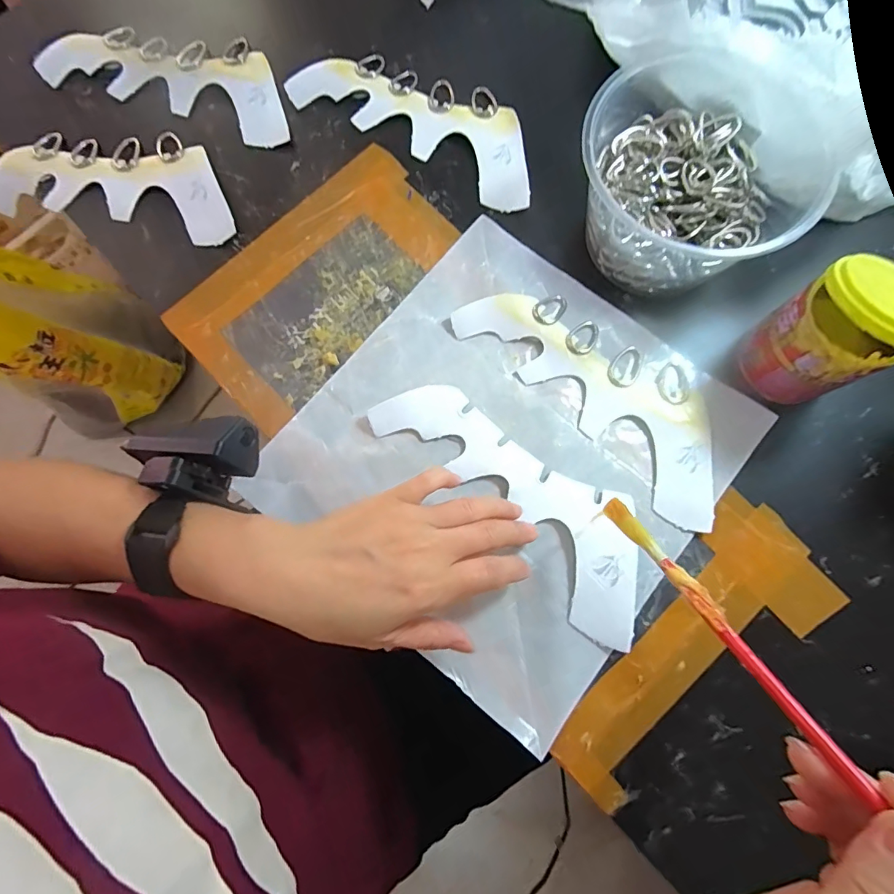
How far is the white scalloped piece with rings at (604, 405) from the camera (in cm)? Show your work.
Edges: (460, 307), (711, 528)
Actual span ≈ 23.6 cm
Span in the image = √((711 - 460)² + (528 - 307)²) = 334 px
Focal length ≈ 470 px
Depth = focal length · actual span / span in the image = 470 · 23.6 / 334 = 33.2 cm
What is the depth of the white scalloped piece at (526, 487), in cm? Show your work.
Edges: (380, 402), (632, 643)
Actual span ≈ 23.4 cm
Span in the image = √((632 - 380)² + (643 - 402)²) = 349 px
Depth = focal length · actual span / span in the image = 470 · 23.4 / 349 = 31.5 cm
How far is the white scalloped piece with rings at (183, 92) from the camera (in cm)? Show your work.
Edges: (33, 59), (291, 136)
Actual span ≈ 22.6 cm
Span in the image = √((291 - 33)² + (136 - 59)²) = 269 px
Depth = focal length · actual span / span in the image = 470 · 22.6 / 269 = 39.5 cm
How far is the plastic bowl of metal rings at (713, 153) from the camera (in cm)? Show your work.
Edges: (583, 166), (840, 166)
Actual span ≈ 17.3 cm
Span in the image = 840 - 583 = 257 px
Depth = focal length · actual span / span in the image = 470 · 17.3 / 257 = 31.6 cm
